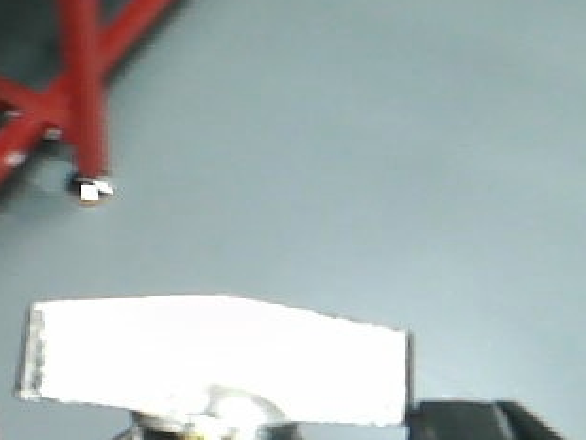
Between pixel (6, 227) and pixel (220, 29), which is nearer the lens?
Options: pixel (6, 227) | pixel (220, 29)
=> pixel (6, 227)
Are the camera and pixel (482, 359) separated by more than 2.2 m?
Options: Yes | No
=> No
what depth is pixel (8, 2) at
Options: 1.7 m | 3.6 m
=> 1.7 m
Compute the depth of pixel (528, 61) in camera coordinates.
Options: 2.7 m | 1.8 m | 1.2 m
=> 1.8 m
What's the distance from my viewpoint to pixel (445, 329)?
Options: 0.8 m | 0.5 m | 2.4 m | 1.4 m
=> 1.4 m
